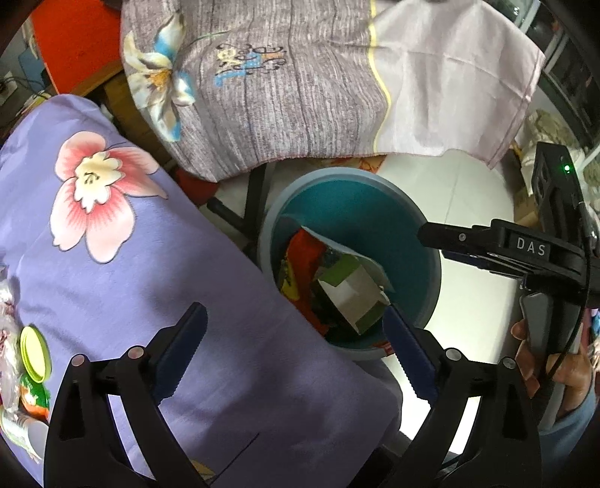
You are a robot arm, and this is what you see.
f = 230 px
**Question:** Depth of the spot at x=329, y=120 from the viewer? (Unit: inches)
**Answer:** Depth: 11 in.

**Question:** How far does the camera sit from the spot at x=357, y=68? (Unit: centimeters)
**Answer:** About 31 cm from the camera.

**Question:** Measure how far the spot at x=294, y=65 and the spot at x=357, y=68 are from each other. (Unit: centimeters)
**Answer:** Estimated: 13 cm.

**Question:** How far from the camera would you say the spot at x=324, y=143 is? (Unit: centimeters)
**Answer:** 29 cm, roughly.

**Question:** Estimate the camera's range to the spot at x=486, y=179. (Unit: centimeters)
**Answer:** Maybe 104 cm.

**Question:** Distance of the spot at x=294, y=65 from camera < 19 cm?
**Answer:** no

